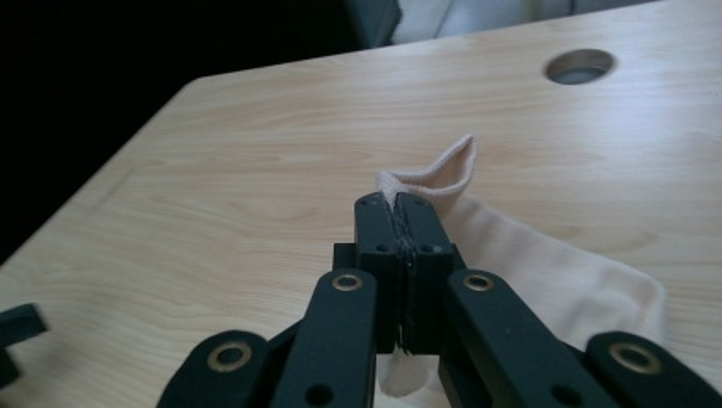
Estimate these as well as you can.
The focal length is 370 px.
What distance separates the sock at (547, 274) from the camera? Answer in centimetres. About 19.2 cm
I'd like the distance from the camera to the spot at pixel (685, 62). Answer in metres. About 0.259 m
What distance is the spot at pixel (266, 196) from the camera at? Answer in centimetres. About 32.6 cm
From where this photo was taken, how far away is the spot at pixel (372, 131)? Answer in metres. About 0.334 m
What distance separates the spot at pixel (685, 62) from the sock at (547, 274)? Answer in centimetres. About 20.1 cm
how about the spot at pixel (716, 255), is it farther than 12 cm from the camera Yep
